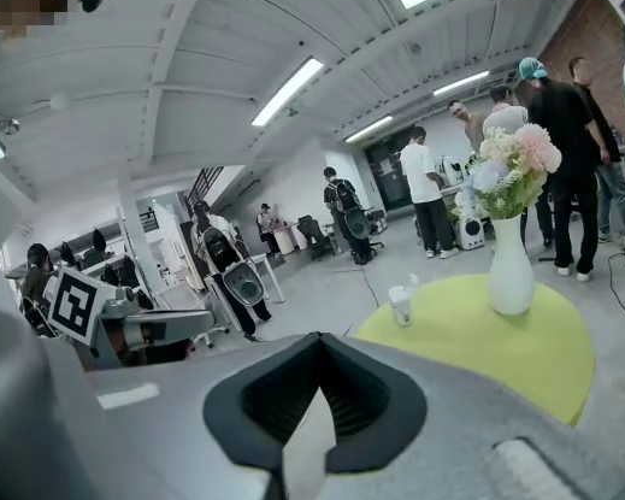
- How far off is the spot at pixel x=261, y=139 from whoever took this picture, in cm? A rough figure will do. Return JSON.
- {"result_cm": 315}
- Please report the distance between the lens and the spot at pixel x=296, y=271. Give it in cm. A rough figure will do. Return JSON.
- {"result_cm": 388}
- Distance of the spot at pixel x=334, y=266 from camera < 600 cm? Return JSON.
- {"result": true}
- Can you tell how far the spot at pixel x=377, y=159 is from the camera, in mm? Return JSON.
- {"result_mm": 4939}
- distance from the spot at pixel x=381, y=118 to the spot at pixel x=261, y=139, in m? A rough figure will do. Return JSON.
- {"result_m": 2.47}
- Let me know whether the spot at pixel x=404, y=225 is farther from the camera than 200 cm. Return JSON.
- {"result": true}
